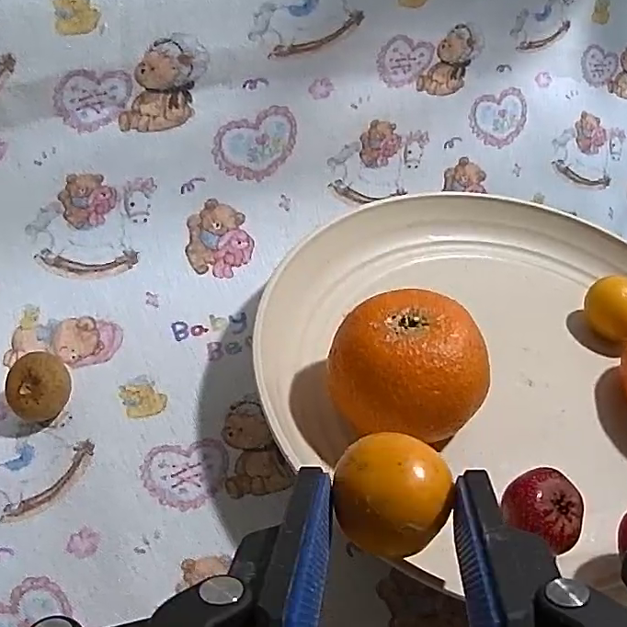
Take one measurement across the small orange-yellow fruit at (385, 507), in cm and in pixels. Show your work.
Real span ~ 2.8 cm
Edge pixels: (367, 553), (414, 437)
Span in pixels = sqrt((414 - 367)**2 + (553 - 437)**2) = 125 px
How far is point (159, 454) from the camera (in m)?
0.17
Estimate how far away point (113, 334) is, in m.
0.20
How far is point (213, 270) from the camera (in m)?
0.23
